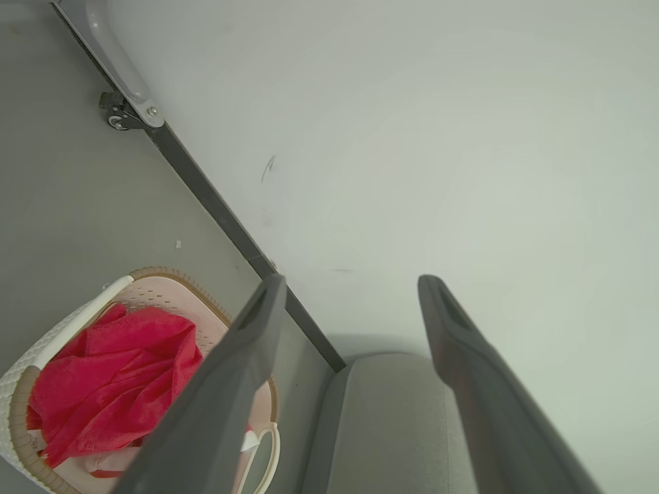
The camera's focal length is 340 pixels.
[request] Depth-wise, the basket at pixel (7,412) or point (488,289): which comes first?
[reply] basket at pixel (7,412)
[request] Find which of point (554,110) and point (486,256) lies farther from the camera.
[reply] point (486,256)
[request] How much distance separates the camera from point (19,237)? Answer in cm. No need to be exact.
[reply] 43
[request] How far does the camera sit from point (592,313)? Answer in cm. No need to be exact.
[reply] 65
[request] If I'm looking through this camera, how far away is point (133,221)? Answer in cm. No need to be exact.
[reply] 57
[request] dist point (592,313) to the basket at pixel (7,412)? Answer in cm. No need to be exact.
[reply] 87
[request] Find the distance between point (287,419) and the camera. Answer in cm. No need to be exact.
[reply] 73
